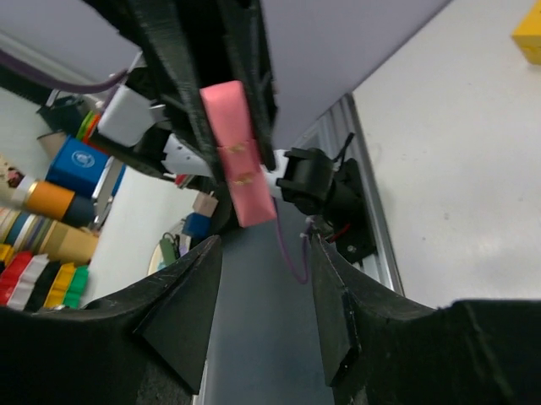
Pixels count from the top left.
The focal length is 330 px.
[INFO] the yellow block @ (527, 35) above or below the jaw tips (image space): above
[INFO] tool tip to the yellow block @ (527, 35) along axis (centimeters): 30.4
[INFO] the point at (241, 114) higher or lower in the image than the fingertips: higher
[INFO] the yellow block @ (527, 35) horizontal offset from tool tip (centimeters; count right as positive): +28.7
